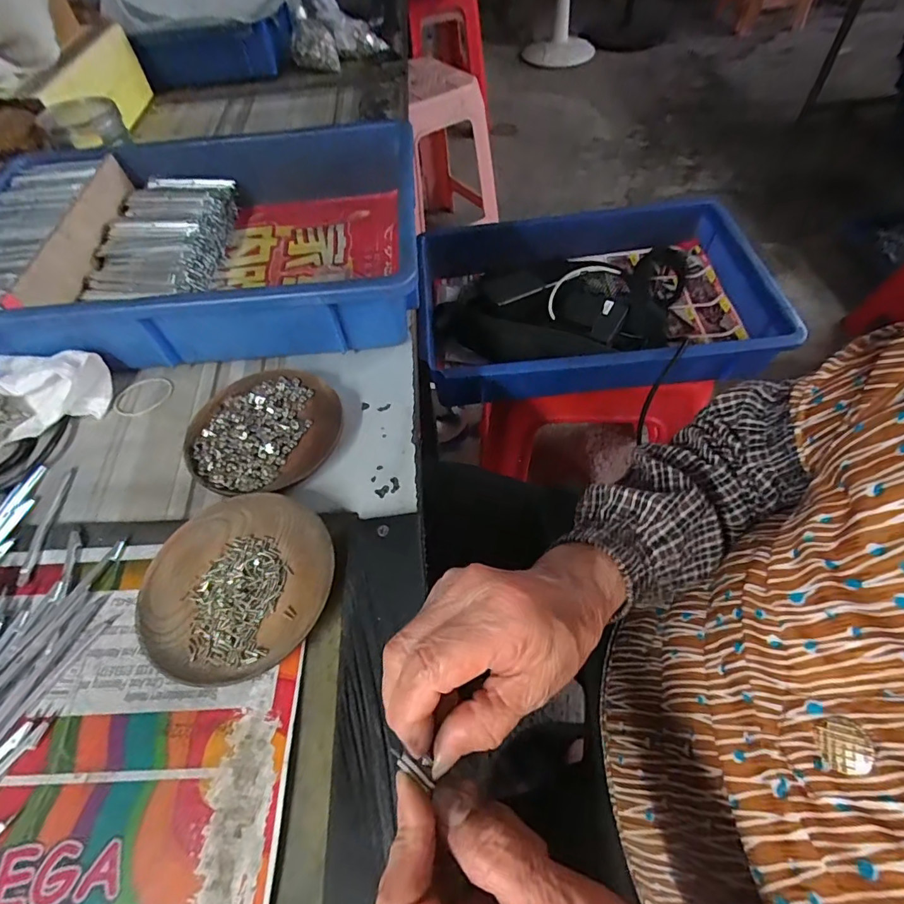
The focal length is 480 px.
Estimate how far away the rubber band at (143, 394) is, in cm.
41.1
